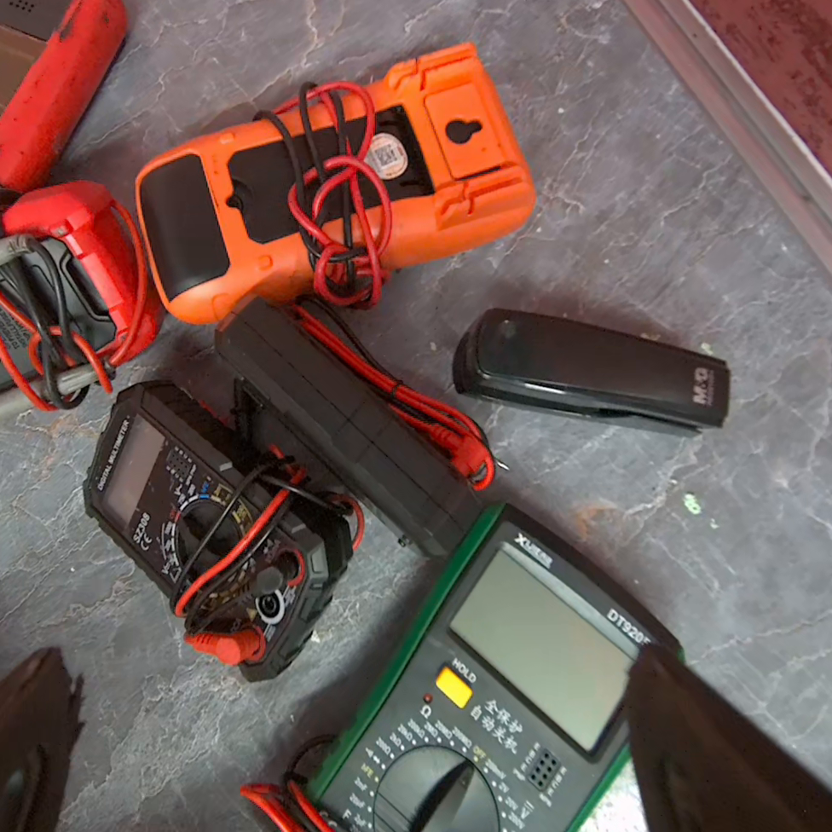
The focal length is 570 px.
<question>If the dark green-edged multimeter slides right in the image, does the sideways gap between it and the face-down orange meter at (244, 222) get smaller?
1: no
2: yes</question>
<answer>1</answer>
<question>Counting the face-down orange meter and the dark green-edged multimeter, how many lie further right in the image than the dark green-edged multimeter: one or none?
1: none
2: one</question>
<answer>1</answer>
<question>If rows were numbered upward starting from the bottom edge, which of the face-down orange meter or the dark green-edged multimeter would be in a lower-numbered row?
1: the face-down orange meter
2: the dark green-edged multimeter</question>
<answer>2</answer>
